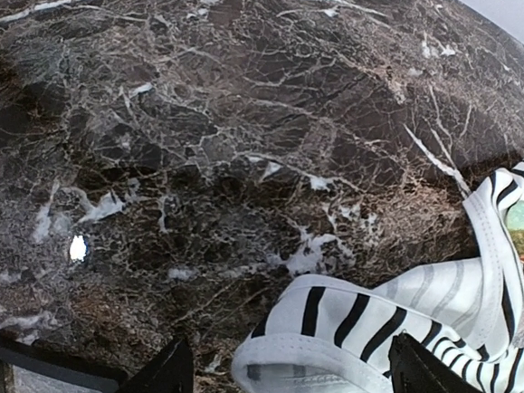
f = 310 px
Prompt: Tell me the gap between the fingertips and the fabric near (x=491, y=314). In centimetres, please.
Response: roughly 11 cm

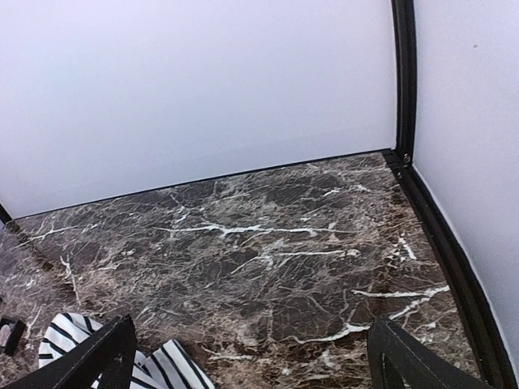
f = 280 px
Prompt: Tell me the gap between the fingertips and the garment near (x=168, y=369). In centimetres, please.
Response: roughly 24 cm

